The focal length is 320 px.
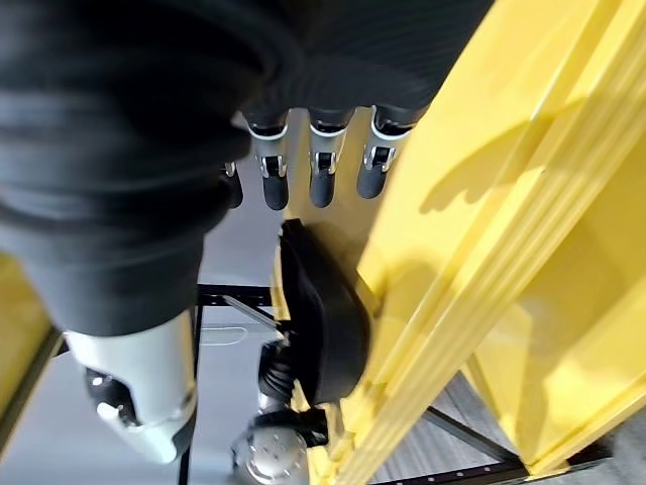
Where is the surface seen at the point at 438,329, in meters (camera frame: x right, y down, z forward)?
(0.084, 0.046, 0.205)

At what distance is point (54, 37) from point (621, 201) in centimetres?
52.1

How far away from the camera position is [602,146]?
0.138 m

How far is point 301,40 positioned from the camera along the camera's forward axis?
59 millimetres

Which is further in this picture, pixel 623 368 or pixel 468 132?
pixel 623 368

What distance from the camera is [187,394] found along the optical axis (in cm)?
9.5

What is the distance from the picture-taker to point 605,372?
0.397 metres

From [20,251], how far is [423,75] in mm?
91

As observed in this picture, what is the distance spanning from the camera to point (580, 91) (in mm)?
126

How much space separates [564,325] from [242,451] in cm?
44.5

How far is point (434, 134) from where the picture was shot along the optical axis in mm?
201

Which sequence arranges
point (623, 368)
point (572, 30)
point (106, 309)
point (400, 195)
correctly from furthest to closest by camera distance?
1. point (623, 368)
2. point (400, 195)
3. point (572, 30)
4. point (106, 309)

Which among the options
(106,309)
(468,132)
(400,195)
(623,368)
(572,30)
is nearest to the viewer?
(106,309)

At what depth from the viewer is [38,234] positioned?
53 mm

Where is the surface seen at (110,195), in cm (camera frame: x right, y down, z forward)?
(-3.1, -1.0, 5.1)

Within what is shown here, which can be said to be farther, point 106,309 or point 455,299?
point 455,299

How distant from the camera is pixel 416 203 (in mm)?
222

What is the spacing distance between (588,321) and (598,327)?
0.038ft

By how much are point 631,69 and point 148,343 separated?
0.189 meters

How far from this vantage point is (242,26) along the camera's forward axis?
0.049 m

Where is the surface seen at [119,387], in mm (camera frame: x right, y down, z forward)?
(-47, 32, 81)

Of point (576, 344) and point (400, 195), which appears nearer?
point (400, 195)

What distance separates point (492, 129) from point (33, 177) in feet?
0.598
